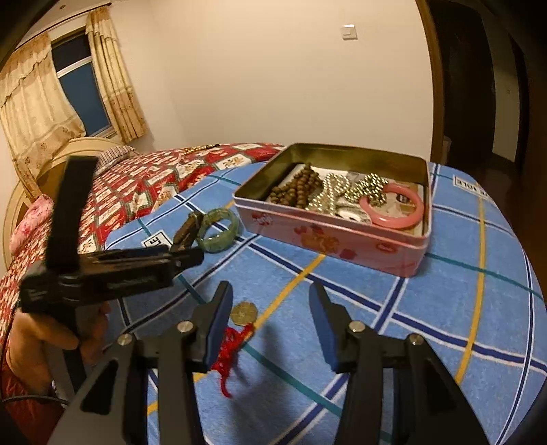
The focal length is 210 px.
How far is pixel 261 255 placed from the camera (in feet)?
0.677

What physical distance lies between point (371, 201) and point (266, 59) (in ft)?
4.515

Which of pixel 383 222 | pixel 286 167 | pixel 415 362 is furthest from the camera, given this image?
pixel 286 167

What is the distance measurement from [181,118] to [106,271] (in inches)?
91.30

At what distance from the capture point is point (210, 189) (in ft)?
1.076

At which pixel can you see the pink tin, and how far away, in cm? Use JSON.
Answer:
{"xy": [328, 236], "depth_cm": 17.1}

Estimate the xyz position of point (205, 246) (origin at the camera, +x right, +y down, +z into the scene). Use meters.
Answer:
(-0.068, 0.014, 0.223)

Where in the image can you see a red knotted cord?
(231, 353)

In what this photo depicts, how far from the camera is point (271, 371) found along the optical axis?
0.386ft

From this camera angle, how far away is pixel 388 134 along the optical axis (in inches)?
37.46

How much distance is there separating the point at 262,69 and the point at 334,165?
130.4cm

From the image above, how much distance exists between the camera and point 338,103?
100.7cm

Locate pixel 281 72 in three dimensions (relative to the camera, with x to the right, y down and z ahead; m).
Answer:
(0.095, -1.030, 1.047)

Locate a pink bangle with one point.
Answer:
(393, 223)

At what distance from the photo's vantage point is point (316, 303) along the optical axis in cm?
10.4

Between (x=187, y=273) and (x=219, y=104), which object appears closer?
(x=187, y=273)

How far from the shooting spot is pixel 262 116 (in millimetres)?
1367

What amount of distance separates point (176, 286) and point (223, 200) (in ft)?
0.487

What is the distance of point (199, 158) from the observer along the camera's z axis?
1.711ft

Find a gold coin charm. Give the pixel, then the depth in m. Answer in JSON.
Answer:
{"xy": [243, 312], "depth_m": 0.160}

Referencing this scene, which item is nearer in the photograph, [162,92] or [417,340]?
[417,340]

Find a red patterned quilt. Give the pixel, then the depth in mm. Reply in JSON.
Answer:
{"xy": [137, 185], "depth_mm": 456}
